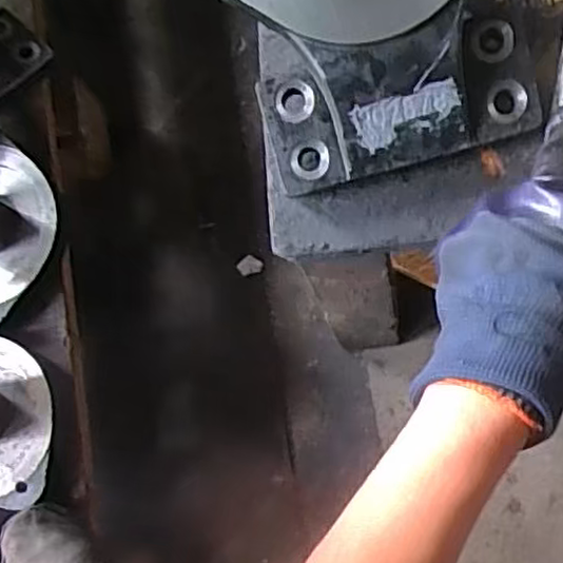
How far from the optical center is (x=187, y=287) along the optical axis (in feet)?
2.35

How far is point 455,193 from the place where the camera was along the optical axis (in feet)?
1.31

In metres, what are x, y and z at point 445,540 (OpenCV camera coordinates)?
(0.066, 0.104, 0.274)

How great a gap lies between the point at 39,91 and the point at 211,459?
355 mm

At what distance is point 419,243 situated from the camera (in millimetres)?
398

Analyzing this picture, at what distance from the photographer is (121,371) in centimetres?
75.8

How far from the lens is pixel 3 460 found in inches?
21.95

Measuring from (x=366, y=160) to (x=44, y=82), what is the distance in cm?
35.0

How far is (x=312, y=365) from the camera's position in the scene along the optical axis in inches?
27.27

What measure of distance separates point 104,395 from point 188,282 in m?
0.14

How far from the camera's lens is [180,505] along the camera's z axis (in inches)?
26.40

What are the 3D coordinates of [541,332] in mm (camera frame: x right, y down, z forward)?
(113, 22, 304)

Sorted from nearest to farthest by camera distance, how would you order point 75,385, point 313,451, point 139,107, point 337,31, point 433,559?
point 433,559, point 337,31, point 75,385, point 313,451, point 139,107

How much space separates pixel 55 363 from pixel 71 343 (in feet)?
0.07

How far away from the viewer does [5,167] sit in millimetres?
578

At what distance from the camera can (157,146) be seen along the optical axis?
0.74 meters

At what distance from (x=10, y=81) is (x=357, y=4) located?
347 millimetres

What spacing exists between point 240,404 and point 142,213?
0.694 ft

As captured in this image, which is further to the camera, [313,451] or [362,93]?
[313,451]

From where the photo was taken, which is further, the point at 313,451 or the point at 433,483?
the point at 313,451

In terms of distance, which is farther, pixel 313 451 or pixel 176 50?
pixel 176 50

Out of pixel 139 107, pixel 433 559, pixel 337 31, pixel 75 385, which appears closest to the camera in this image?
pixel 433 559

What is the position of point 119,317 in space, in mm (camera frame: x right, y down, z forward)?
(-165, 40, 755)
